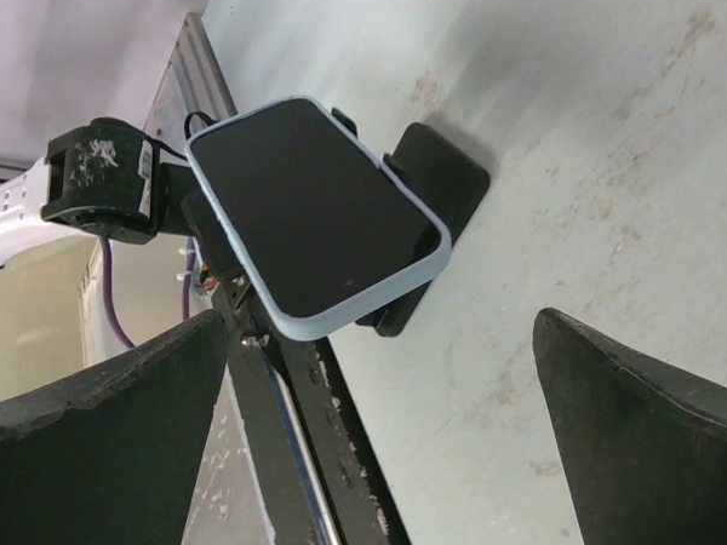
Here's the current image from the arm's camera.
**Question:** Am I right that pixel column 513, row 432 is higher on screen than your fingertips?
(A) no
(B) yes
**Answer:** A

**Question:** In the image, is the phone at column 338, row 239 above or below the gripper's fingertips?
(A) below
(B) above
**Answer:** B

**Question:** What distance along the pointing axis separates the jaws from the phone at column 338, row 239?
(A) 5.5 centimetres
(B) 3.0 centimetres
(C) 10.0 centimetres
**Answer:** A

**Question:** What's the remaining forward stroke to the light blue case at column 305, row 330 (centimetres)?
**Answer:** 1.5 centimetres

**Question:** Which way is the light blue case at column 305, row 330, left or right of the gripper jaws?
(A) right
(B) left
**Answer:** B

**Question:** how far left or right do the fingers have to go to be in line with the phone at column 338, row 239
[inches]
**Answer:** left: 0.6 inches

